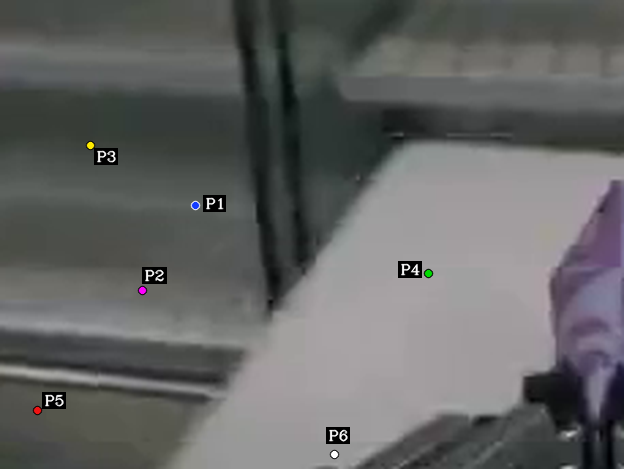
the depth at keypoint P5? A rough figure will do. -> 1.2 m
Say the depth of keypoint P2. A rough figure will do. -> 1.4 m
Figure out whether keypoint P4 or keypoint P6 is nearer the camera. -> Keypoint P6
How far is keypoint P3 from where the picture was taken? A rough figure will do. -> 1.6 m
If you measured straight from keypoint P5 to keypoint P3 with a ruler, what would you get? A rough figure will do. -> 0.5 m
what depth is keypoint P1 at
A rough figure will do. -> 1.6 m
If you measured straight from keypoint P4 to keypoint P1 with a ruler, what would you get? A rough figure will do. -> 1.2 m
